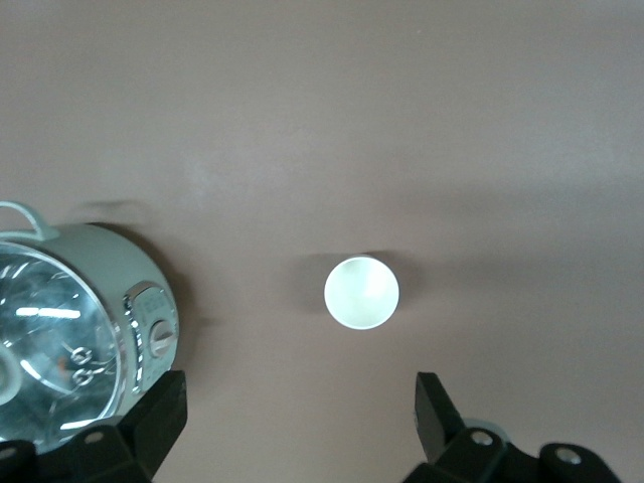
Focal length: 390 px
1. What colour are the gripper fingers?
Black
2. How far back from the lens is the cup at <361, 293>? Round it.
0.42 metres
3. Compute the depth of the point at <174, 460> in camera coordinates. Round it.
0.55 metres
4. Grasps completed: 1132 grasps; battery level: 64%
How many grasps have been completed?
1132 grasps have been completed.
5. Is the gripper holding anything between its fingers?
No, there is nothing between its fingers.
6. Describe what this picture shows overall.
A pale green appliance with a clear, shiny round top sits at the left on a plain greyish-beige surface. A small, round, pale object stands by itself nearer the middle. Two black gripper fingers reach in from the bottom edge.
